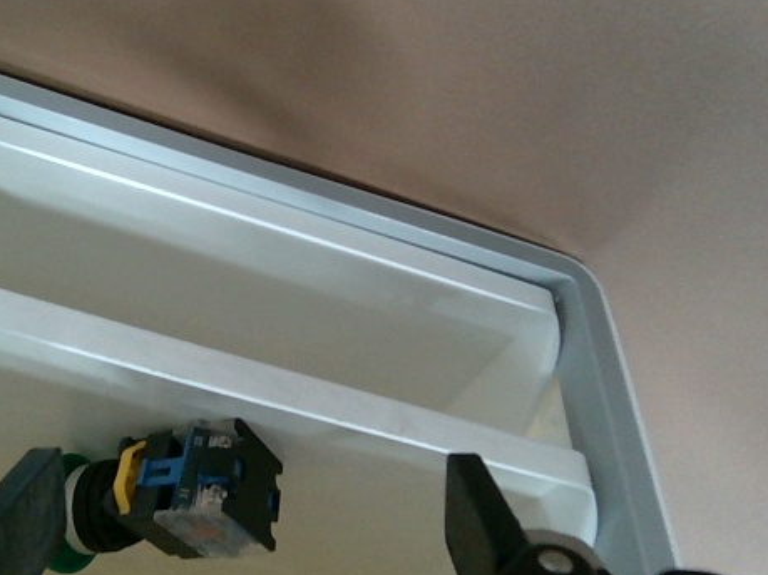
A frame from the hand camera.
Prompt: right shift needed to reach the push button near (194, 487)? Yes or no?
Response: No.

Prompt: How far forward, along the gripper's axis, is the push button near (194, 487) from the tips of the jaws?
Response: The axial distance from the jaws to the push button near (194, 487) is 2.5 cm.

